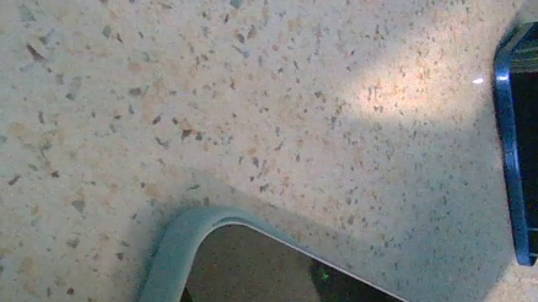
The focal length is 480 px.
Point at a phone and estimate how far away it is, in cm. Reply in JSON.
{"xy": [520, 64], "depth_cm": 26.8}
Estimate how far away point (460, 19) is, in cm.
23.1
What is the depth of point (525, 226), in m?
0.294
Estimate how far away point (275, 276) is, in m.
0.118
